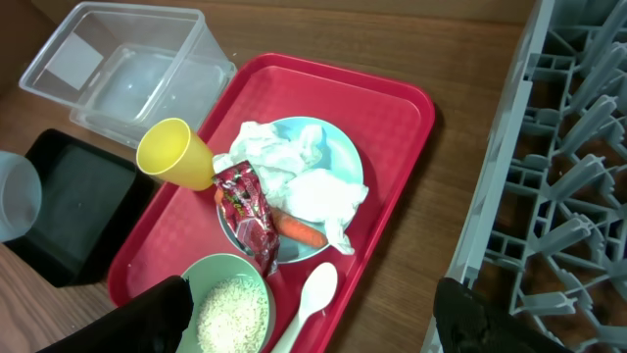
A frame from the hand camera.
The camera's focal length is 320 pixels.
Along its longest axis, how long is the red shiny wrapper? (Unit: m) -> 0.122
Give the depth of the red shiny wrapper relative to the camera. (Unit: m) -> 0.351
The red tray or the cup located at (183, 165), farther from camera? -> red tray
